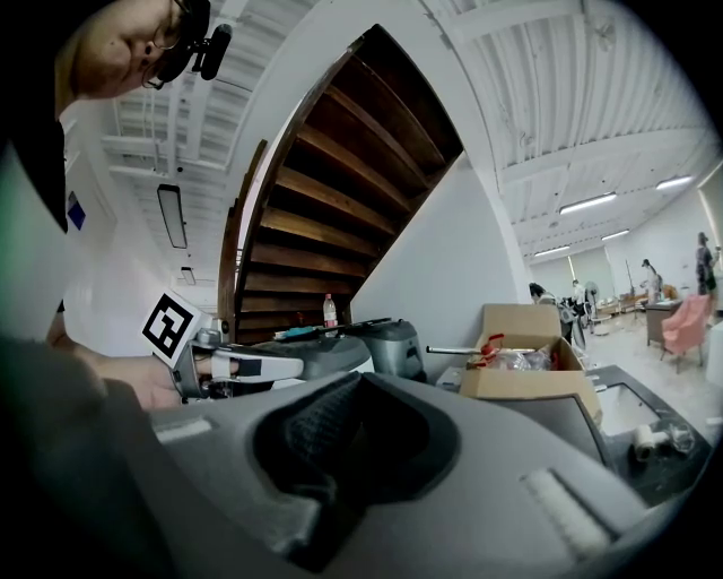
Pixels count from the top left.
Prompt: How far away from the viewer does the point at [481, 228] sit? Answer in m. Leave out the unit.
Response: 1.234

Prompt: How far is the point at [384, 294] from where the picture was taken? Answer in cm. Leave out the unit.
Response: 181.3

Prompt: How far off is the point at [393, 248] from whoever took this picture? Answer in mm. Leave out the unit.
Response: 1747

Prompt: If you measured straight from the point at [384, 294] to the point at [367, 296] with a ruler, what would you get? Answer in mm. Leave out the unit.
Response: 230

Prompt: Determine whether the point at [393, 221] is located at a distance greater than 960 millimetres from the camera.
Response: Yes

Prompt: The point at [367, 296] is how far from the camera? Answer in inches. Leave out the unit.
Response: 77.0

